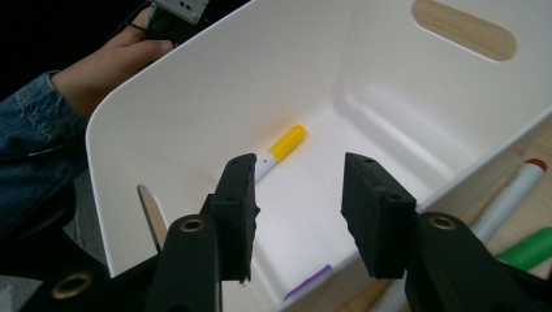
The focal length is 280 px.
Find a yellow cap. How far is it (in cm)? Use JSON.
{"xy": [293, 135], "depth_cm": 29.5}
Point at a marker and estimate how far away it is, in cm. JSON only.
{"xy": [279, 151], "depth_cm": 29.2}
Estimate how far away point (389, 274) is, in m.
0.07
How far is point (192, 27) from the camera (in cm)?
31.9
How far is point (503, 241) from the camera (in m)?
0.21
